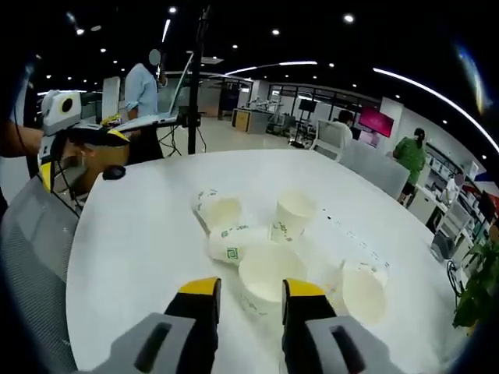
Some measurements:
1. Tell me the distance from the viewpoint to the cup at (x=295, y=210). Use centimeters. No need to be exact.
26 cm
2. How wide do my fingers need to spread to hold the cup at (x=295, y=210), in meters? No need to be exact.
0.06 m
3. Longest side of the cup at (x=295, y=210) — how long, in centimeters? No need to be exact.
9 cm
